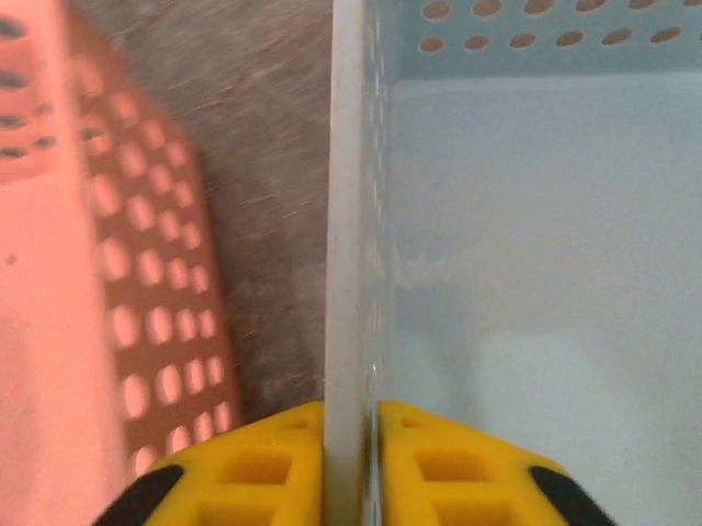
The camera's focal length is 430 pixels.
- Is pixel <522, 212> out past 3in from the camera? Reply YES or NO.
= YES
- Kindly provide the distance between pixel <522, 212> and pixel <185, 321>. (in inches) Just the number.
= 4.8
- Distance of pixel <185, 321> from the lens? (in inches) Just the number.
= 5.2
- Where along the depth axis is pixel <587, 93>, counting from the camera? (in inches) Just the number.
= 6.2
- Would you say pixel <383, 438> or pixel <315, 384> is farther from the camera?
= pixel <315, 384>
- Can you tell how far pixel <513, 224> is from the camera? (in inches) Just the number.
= 6.1
